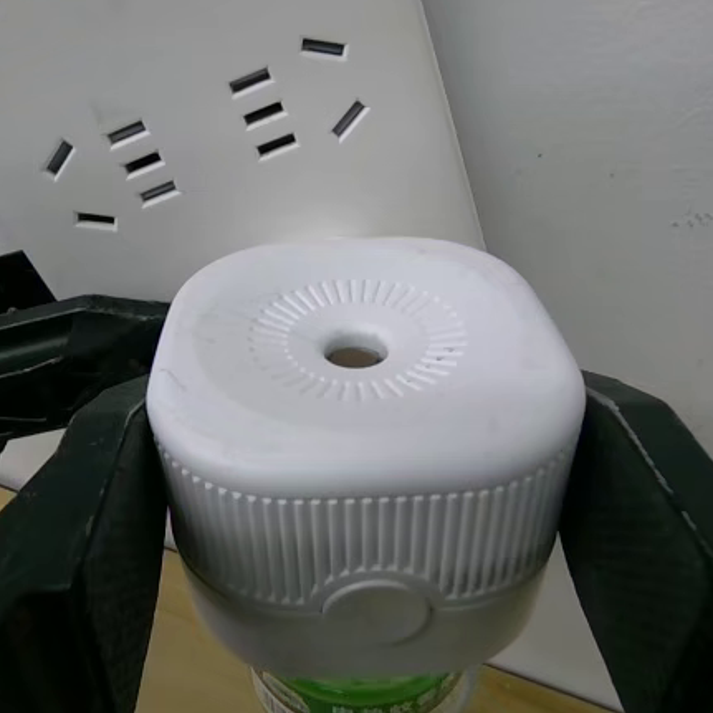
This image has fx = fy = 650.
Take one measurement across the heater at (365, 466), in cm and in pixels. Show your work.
Physical size ≈ 6.4 cm
Endpoints: (363, 240), (368, 680)
Size in pixels = √((368 − 363)² + (680 − 240)²) = 440 px
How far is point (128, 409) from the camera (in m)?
0.082
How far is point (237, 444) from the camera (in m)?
0.070
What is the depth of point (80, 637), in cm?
6.0
